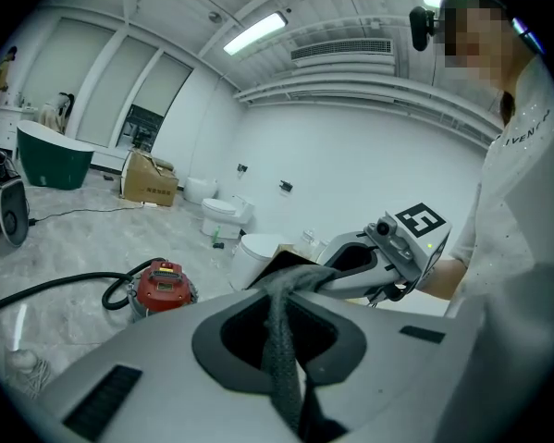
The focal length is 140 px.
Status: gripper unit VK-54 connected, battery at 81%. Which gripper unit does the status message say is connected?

VK-54

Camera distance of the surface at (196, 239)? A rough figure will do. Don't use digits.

Five feet

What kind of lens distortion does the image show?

Wide-angle fisheye distortion

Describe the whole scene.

A bright white room holds several white toilets along the wall, a dark green bathtub and a cardboard box near the windows. A red device with a black hose sits on the grey floor. On the right, a person in a white top with a blurred face holds a grey gripper device with a black-and-white square marker.

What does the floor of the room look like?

The floor is a pale grey, marble-like surface.

